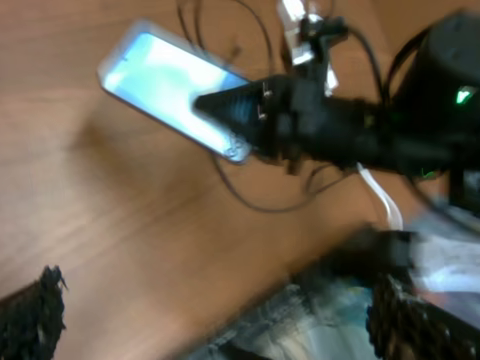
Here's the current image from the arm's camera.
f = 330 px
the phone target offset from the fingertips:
left by 0.061 metres, up by 0.028 metres and forward by 0.240 metres
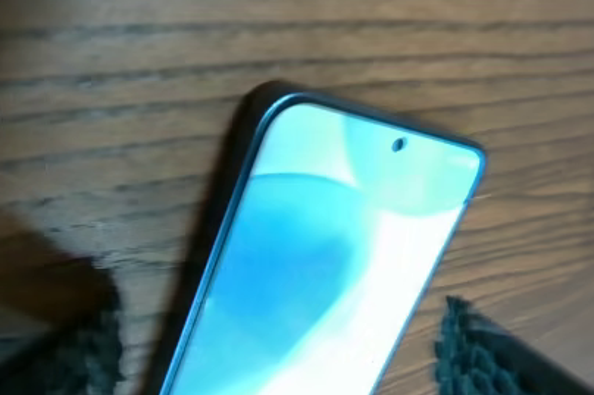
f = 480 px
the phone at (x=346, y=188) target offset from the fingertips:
right by 0.015 metres, up by 0.020 metres and forward by 0.020 metres
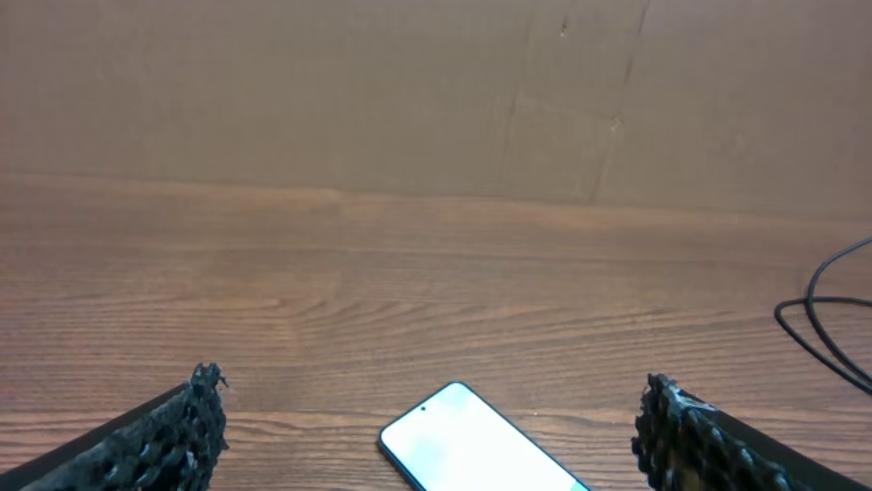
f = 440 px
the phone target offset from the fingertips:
right by 0.010 metres, down by 0.159 metres and forward by 0.120 metres
